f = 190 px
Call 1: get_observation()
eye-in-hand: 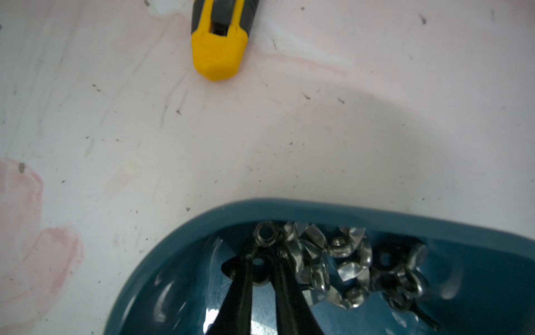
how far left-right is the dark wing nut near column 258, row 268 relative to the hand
left 3 mm
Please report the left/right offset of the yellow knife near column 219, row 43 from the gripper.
left 25 mm
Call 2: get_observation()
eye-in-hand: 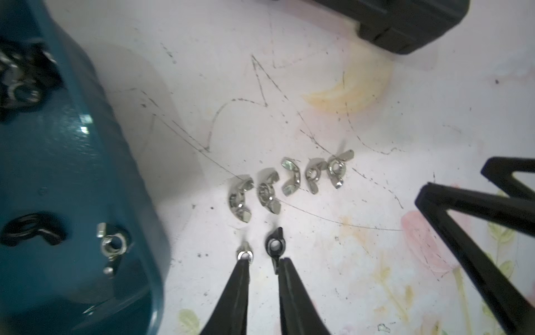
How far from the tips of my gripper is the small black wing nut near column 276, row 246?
99 mm
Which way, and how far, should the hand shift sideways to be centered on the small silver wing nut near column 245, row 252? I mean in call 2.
left 19 mm
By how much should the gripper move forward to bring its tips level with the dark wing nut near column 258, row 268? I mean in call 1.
8 mm
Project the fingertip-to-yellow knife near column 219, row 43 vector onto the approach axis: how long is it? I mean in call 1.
58 mm
